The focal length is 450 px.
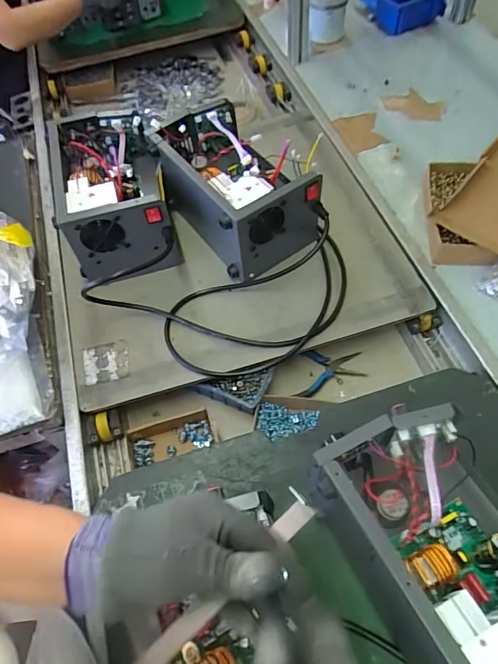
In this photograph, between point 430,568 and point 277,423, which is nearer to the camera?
point 430,568

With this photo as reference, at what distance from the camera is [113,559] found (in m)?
0.27

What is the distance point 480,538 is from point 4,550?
45.3 centimetres

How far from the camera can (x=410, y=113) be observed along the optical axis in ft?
3.33

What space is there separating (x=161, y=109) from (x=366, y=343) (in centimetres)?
86.2

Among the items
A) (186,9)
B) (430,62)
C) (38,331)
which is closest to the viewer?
(38,331)

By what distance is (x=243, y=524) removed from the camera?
30.0 cm

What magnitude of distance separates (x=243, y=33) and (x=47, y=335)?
102.7 centimetres

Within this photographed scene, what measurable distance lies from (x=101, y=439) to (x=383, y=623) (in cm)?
45.9

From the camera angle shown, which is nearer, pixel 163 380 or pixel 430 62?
pixel 163 380

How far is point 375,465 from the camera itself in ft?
1.71

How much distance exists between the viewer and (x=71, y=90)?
1.20 m

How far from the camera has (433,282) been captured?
772mm

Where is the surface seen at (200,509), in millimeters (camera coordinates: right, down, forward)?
(-33, 121, 302)

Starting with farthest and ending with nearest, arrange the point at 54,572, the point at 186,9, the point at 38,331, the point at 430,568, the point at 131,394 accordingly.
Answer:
1. the point at 186,9
2. the point at 38,331
3. the point at 131,394
4. the point at 430,568
5. the point at 54,572

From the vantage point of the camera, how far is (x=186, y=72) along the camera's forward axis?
4.111 feet

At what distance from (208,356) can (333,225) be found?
386 millimetres

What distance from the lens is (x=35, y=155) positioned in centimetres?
98.1

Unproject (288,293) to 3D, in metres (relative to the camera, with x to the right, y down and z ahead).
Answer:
(0.066, -0.064, 0.759)

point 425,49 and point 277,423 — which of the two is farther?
point 425,49

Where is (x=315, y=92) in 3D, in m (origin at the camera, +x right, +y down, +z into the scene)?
(0.160, -0.579, 1.093)

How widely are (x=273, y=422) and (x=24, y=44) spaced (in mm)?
1078

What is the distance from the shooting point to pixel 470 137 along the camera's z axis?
40.57 inches
